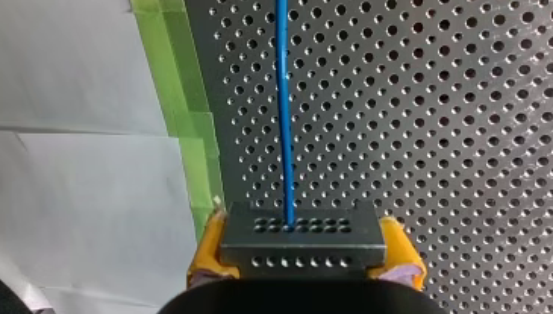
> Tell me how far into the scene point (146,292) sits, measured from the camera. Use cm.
Close to 58.5 cm.
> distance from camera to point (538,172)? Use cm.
Maybe 38.5 cm.
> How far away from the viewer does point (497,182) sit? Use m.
The camera is 0.398 m from point (497,182).
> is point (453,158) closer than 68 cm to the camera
yes
